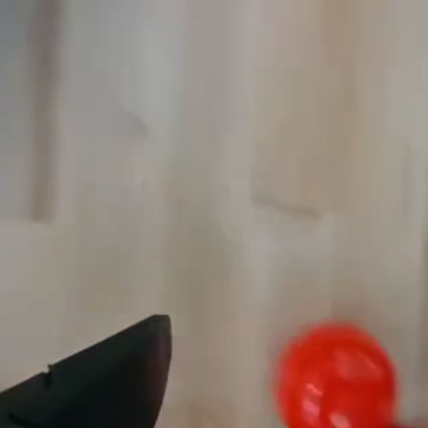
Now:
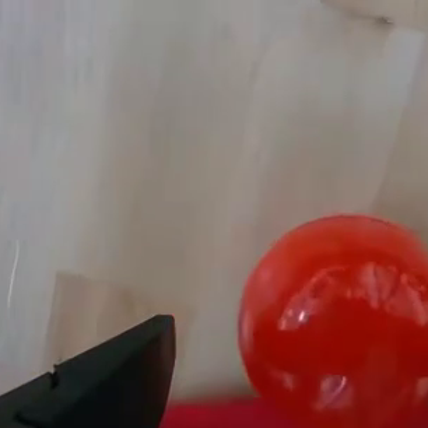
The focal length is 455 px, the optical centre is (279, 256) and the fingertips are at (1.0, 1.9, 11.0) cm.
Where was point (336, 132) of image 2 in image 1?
[299, 277]
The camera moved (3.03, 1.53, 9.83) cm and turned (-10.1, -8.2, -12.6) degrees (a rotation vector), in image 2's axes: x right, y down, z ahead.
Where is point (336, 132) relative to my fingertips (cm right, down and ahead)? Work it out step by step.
Same point in image 1: (299, 277)
Lens distortion: small
Corrected for the turn = (299, 277) rotated by (10.1, 8.2, 12.6) degrees = (369, 208)
Disparity in y = 208 − 132 = 76 px
Pixels from centre = 208 − 256 = -48 px
Depth = (focal length × move down − pixels from centre × move ahead) / disparity = (455 × 1.53 − (-48) × 9.83) / 76 = (696.15 − (-471.84)) / 76 = 1167.99 / 76 = 15.4 cm
Right of the camera = (x − centre x) × depth / focal length = (336 − 279) × 15.4 / 455 = 1.9 cm
Down from the camera = (y − centre y) × depth / focal length = (132 − 256) × 15.4 / 455 = -4.2 cm
From the fingertips = (right, down, depth) − fingertips = (1.9, -4.2, 15.4) − (1.0, 1.9, 11.0) = (0.9, -6.1, 4.4) cm
Would closing now pinch that exact spot? no
